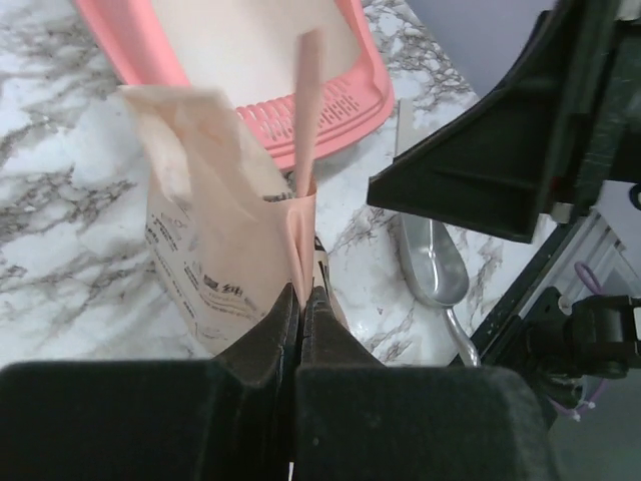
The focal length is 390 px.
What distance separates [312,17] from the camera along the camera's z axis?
1.618 ft

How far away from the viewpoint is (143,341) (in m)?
0.356

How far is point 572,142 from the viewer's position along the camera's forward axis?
6.31 inches

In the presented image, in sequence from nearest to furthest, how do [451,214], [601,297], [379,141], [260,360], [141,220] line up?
[260,360] < [451,214] < [141,220] < [601,297] < [379,141]

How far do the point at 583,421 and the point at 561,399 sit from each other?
0.164 ft

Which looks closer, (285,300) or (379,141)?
(285,300)

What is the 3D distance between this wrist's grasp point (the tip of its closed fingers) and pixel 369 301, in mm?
324

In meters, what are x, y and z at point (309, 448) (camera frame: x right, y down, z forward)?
(-0.001, 0.016, 0.030)

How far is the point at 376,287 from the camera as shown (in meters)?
0.473

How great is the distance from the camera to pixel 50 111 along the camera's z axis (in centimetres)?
38.3

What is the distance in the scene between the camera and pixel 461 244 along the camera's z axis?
21.71 inches

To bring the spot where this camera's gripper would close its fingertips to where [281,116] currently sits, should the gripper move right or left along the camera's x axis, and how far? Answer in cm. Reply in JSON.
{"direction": "left", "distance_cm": 3.4}

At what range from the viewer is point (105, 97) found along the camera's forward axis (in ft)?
1.344

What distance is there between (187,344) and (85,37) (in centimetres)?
34.8

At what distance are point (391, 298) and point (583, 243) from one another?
0.414 metres

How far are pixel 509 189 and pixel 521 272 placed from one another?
46.7 centimetres

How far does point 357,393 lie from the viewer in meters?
0.032

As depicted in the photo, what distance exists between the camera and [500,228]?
0.177 meters

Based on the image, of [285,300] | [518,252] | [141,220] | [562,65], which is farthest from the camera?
[518,252]

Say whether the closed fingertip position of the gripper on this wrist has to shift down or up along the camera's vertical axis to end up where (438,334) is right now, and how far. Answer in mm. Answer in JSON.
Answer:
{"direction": "down", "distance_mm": 92}

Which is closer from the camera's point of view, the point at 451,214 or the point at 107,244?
the point at 451,214

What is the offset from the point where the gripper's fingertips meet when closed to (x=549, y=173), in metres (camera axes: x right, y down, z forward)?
(0.097, -0.047, 0.006)

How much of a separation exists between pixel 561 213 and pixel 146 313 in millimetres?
340

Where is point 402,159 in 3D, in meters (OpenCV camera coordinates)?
(0.038, -0.041, 0.189)

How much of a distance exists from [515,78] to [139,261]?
1.134 feet

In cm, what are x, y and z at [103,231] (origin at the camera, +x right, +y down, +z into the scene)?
(-20.9, -1.3, 37.0)

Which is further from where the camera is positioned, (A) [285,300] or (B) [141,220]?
(B) [141,220]
